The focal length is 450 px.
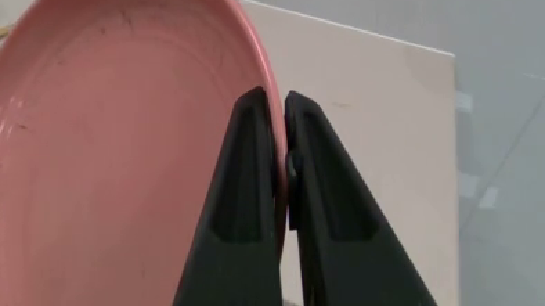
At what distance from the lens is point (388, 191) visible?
484 millimetres

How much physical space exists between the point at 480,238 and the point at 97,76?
3.448 feet

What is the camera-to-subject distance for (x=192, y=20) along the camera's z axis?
0.145 metres

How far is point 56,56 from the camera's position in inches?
6.87

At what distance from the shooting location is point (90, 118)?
0.168 m

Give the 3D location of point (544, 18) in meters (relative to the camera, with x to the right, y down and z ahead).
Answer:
(0.433, -0.215, 0.730)

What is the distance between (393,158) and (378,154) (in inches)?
0.68

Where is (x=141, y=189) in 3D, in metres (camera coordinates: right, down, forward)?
(-0.044, 0.012, 0.153)

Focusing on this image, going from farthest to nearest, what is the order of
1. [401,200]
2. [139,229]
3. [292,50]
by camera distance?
[292,50], [401,200], [139,229]

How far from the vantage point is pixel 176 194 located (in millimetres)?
145

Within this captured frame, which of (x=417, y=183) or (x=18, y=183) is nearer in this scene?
(x=18, y=183)

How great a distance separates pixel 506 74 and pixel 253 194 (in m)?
0.840

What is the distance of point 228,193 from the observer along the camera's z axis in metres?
0.086

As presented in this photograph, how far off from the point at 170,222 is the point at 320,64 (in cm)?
55.8

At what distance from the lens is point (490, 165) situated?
923 millimetres

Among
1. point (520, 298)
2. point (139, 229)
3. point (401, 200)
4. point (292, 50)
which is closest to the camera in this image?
point (139, 229)

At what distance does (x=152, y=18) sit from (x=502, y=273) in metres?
1.149

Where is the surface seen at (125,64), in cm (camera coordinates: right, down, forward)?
(-5.4, -3.2, 16.2)

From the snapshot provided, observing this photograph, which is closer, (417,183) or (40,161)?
(40,161)

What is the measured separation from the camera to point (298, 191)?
9.6 centimetres

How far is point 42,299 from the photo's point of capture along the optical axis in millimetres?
162

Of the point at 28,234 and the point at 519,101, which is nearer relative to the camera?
the point at 28,234

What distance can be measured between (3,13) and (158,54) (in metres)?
0.660
